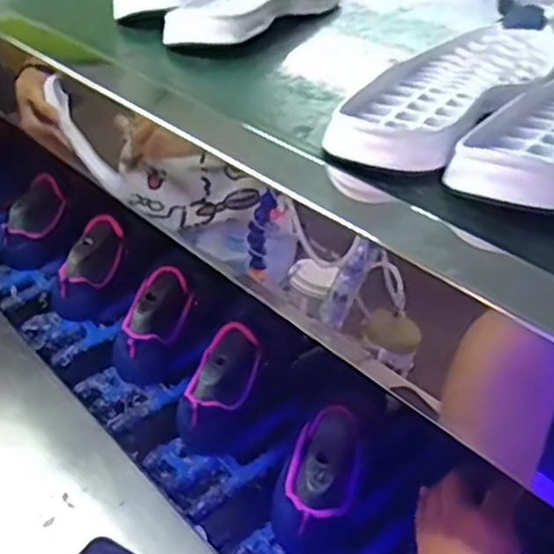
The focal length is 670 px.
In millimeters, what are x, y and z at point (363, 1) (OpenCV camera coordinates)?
(89, -290, 761)

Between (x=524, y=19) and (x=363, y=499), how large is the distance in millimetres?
450

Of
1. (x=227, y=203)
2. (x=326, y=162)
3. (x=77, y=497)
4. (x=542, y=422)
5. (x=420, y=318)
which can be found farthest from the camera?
(x=227, y=203)

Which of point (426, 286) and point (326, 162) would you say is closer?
point (326, 162)

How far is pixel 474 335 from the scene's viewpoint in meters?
0.544

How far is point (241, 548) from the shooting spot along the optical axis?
61.7 centimetres

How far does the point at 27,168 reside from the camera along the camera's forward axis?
1210 millimetres

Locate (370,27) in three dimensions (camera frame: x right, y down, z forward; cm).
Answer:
(8.6, -23.6, 68.5)

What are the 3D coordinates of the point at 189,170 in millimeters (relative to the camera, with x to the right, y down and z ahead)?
(-153, -181, 1171)

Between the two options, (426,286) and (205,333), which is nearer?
(205,333)

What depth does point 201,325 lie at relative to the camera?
79.9cm

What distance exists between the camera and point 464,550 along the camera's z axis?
1.455ft

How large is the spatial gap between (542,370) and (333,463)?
18.4 cm

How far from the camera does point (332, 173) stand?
17.53 inches

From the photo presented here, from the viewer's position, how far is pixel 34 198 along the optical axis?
953 mm

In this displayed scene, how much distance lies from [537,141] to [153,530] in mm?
436

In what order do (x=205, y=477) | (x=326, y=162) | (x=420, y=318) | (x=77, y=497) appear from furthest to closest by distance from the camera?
(x=420, y=318), (x=205, y=477), (x=77, y=497), (x=326, y=162)

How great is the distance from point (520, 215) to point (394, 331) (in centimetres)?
51.0

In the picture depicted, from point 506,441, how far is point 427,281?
43.5cm

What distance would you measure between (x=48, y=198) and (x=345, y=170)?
2.117 feet

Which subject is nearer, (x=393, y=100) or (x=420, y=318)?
(x=393, y=100)

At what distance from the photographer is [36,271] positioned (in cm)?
96.1

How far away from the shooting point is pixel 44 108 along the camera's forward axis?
0.910m
